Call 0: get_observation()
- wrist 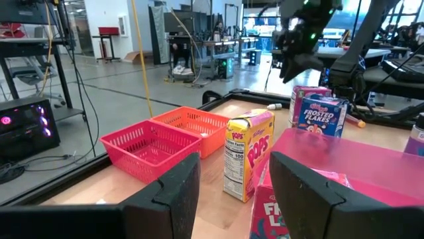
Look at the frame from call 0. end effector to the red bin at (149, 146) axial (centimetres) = 31.0
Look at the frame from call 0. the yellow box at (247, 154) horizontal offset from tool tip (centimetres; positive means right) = +3.4
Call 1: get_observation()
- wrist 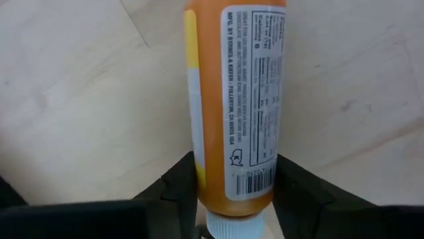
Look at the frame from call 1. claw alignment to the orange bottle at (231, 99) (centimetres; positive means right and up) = -0.5, +3.9
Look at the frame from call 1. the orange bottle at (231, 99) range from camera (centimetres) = 6.5
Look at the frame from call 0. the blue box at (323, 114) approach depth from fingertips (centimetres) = 27.5
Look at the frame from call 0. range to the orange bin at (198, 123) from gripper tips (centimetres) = 41.0
